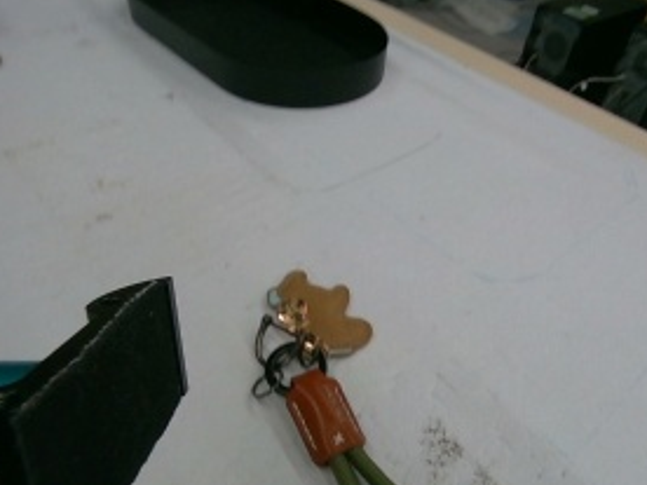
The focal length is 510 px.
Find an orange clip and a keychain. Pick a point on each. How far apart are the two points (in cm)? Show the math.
Orange clip: pixel (322, 411), depth ≈ 20.4 cm
Keychain: pixel (329, 333), depth ≈ 24.2 cm
Difference in the image plane ≈ 2.7 cm
Depth difference = 24.2 - 20.4 = 3.8 cm
Straight-line distance = sqrt(difference in the image plane^2 + depth difference^2) = sqrt(2.7^2 + 3.8^2) = 4.7 cm
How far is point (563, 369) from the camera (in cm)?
24.4
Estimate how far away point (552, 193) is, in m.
0.342
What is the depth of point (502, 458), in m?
0.211
